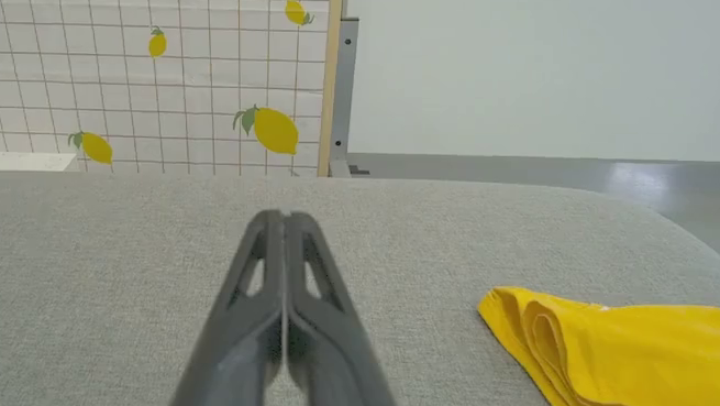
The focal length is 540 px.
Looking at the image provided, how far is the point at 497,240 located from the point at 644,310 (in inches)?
4.54

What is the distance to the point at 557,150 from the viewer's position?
1291mm

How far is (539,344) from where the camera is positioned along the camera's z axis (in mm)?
313

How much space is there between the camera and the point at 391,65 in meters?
1.135

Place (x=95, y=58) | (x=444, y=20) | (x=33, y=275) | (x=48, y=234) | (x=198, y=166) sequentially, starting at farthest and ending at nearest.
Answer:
(x=444, y=20)
(x=198, y=166)
(x=95, y=58)
(x=48, y=234)
(x=33, y=275)

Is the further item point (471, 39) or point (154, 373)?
point (471, 39)

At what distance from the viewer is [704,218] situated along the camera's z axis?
128.3 cm

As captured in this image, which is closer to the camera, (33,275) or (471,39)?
(33,275)

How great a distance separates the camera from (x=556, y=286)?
39.0cm

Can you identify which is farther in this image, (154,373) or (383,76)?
(383,76)

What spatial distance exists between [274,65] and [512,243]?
24.01 inches

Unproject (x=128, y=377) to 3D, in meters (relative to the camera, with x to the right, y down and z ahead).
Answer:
(-0.117, 0.089, 0.264)

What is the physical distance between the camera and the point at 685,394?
277 mm

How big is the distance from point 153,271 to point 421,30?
0.896m

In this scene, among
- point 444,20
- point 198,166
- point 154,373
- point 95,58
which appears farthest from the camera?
point 444,20

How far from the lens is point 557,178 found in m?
1.357

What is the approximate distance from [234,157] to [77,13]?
1.207 feet

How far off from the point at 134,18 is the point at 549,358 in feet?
2.648

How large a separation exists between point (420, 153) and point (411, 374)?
97.9cm

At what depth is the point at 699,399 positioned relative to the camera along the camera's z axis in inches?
10.81

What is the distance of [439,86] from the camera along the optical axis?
3.850ft

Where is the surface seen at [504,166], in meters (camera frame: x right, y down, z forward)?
(0.324, -0.083, 1.317)

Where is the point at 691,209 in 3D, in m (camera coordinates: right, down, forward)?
(0.715, 0.012, 1.314)
